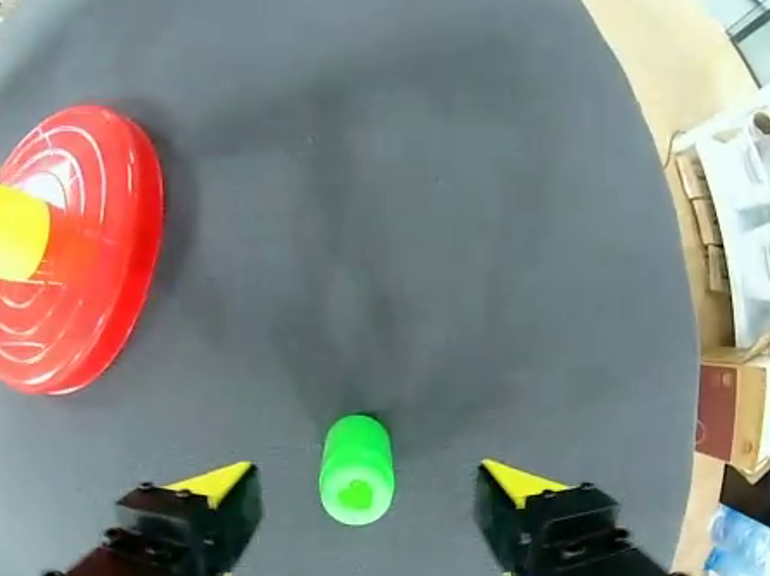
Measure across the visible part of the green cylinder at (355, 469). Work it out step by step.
True span ≈ 2.2 cm
Edges: (321, 469), (391, 469)
Span in the image = 391 − 321 = 70 px
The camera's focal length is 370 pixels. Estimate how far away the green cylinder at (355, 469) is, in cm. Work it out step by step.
Distance = focal length × true span / span in the image = 370 × 2.2 / 70 = 11.6 cm
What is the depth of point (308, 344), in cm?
15.4
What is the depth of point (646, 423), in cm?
15.8
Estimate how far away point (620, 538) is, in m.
0.06
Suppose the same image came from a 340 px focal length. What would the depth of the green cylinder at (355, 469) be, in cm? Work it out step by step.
Distance = focal length × true span / span in the image = 340 × 2.2 / 70 = 10.7 cm
